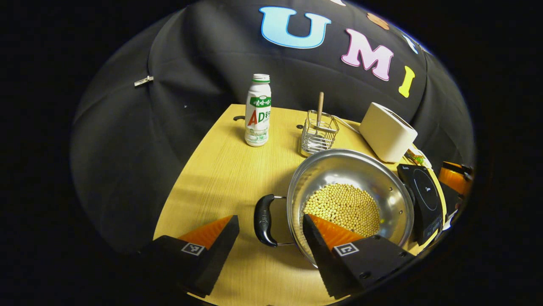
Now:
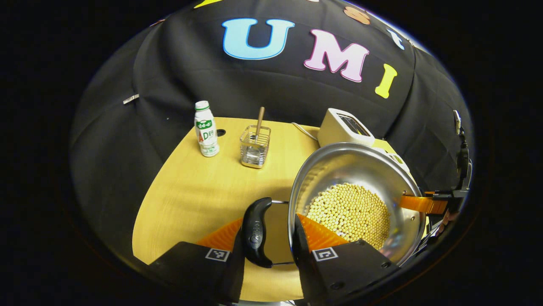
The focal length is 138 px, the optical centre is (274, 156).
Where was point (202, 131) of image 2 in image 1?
[258, 111]
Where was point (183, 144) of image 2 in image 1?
[215, 132]
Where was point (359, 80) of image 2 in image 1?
[386, 78]
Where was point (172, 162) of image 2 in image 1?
[203, 153]
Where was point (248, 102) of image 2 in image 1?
[284, 91]
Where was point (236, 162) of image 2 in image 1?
[291, 152]
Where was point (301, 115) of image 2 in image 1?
[336, 108]
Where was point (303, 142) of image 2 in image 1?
[348, 135]
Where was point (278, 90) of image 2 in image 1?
[315, 81]
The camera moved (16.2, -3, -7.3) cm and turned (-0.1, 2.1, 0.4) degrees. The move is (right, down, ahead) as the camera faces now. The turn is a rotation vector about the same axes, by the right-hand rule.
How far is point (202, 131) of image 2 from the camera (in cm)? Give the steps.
In image 1: (258, 111)
Lens distortion: too large to triangulate
Depth by eye ≈ 35.1 cm
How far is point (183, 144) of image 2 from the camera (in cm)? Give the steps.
In image 1: (215, 132)
Lens distortion: too large to triangulate
Depth by eye ≈ 44.5 cm
